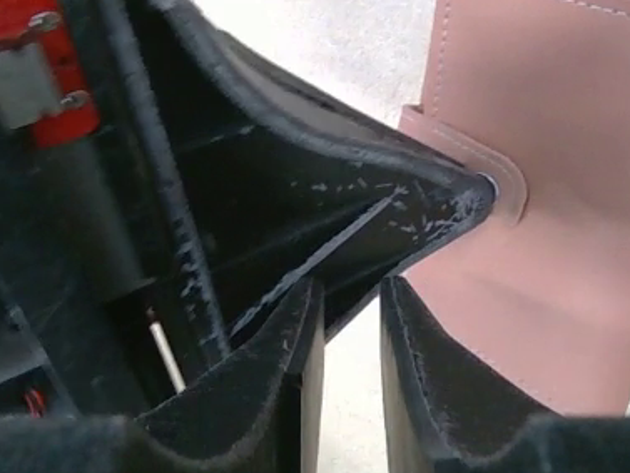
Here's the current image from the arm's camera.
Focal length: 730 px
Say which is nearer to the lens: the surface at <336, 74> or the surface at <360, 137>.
surface at <360, 137>
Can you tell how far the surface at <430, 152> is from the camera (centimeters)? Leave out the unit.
16.1
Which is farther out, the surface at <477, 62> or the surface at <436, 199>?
surface at <477, 62>
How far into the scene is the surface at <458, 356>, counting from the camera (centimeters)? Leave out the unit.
9.9
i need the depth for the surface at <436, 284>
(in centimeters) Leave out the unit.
22.3
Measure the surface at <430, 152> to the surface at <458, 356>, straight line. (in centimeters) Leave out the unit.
7.1
